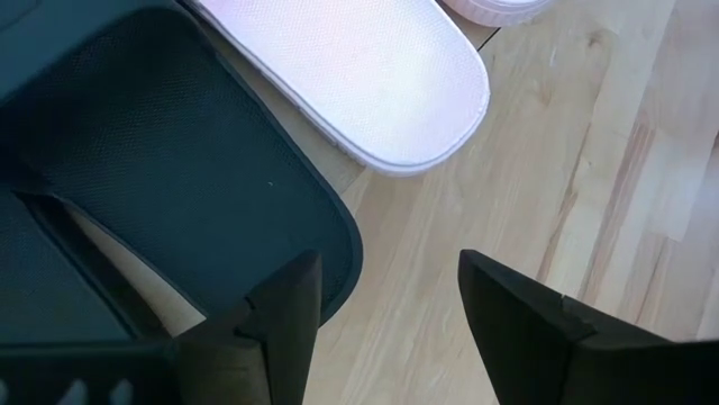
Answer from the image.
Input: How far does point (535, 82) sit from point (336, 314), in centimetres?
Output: 29.8 centimetres.
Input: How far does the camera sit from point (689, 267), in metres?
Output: 0.379 metres.
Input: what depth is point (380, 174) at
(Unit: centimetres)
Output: 33.6 centimetres.
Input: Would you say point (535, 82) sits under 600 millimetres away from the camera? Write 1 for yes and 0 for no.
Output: 1
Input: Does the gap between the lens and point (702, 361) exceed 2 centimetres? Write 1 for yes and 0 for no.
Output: 1
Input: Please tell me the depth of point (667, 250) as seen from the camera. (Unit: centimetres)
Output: 37.7 centimetres.
